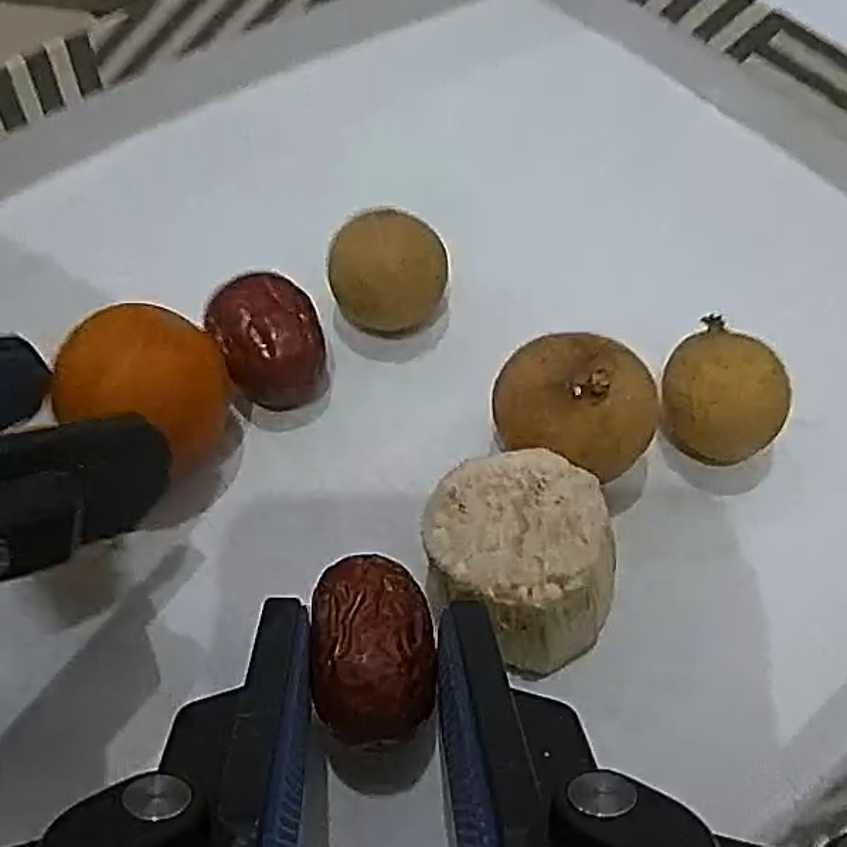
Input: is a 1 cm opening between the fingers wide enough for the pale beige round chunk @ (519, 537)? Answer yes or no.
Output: No.
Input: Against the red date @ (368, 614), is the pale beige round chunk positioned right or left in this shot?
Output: Right.
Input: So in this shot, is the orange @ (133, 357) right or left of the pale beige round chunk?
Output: Left.
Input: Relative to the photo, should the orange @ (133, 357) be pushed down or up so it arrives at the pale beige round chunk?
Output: Down.
